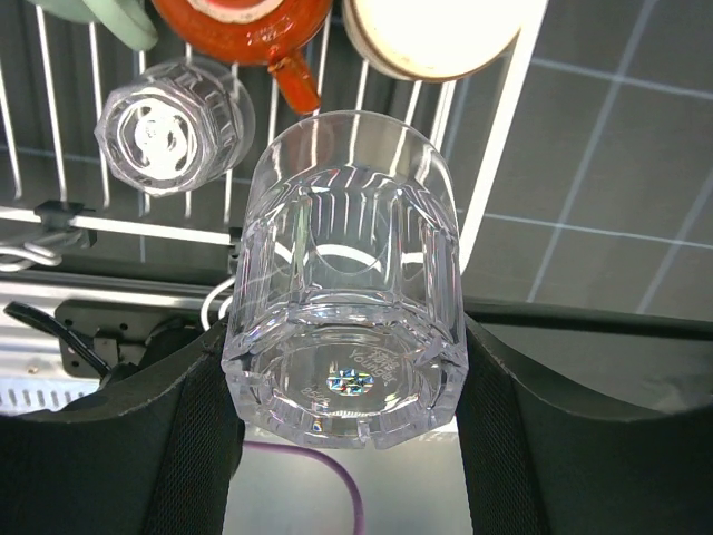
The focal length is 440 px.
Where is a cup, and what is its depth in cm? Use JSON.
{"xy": [345, 350], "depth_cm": 10.5}
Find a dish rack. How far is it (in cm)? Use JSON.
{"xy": [202, 216], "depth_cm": 31.3}
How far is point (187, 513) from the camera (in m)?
0.088
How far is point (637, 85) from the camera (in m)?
0.299
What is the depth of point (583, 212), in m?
0.340
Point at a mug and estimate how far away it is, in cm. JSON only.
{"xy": [125, 17], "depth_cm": 18.4}
